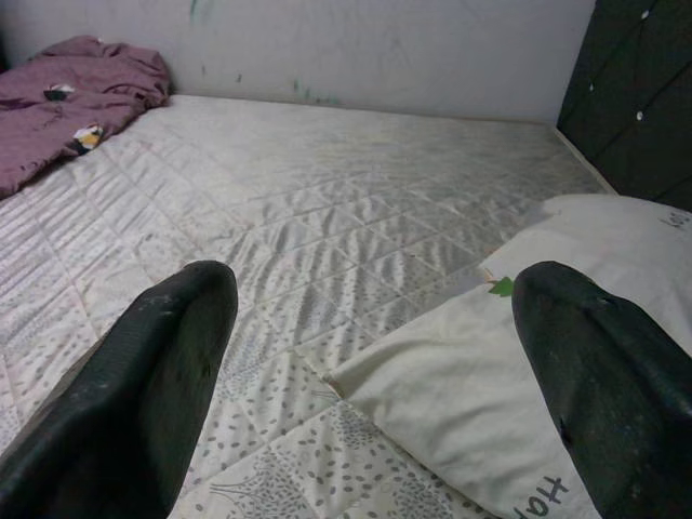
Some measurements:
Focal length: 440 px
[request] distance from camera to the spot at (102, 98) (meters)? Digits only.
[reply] 1.222
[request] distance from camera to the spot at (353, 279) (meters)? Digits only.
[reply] 0.691
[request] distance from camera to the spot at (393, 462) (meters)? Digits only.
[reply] 0.450
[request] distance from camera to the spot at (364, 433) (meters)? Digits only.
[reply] 0.474
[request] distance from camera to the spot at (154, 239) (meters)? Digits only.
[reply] 0.750
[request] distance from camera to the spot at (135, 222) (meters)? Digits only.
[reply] 0.792
